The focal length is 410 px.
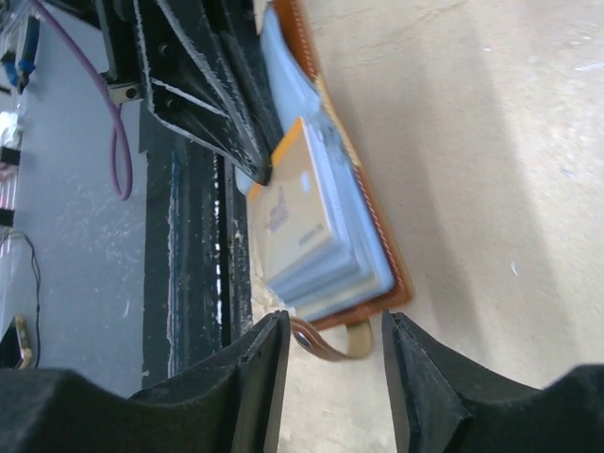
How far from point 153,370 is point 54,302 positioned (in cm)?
25.1

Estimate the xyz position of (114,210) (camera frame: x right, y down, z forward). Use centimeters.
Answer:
(-21.6, -1.8, 49.7)

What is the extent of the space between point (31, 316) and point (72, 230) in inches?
5.75

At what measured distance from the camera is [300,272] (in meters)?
0.182

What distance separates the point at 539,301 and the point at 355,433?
0.140 meters

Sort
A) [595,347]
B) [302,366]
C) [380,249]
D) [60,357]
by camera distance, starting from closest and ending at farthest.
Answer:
[380,249], [595,347], [302,366], [60,357]

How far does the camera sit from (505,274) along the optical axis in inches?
8.30

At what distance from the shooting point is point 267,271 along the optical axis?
0.207 metres

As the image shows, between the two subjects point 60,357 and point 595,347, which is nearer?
point 595,347

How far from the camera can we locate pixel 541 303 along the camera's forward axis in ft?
0.648

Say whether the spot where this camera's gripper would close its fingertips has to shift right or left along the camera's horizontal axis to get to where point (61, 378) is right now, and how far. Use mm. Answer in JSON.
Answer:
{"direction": "left", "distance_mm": 35}

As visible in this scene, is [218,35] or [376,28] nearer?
[218,35]

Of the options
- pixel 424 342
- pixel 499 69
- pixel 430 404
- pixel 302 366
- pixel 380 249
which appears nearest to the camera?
pixel 430 404

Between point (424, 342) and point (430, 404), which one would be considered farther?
point (424, 342)

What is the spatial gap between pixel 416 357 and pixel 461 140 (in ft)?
0.593

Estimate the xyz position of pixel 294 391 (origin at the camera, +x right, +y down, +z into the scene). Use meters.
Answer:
(-0.005, 0.118, 0.293)

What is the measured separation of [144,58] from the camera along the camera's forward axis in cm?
21.4

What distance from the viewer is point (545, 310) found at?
0.640 feet

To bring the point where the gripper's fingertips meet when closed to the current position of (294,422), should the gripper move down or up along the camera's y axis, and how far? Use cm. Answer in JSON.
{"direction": "down", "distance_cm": 10.1}

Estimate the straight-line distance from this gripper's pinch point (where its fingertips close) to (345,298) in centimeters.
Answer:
2.9

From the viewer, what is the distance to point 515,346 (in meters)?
0.202

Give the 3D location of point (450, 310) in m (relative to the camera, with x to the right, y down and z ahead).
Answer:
(0.086, 0.049, 0.228)

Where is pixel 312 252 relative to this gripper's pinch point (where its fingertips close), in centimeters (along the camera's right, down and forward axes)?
(-0.7, -2.7, 2.3)

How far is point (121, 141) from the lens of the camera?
508mm

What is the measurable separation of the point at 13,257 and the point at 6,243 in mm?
49

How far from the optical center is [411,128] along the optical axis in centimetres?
26.4

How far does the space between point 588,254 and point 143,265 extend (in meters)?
0.392
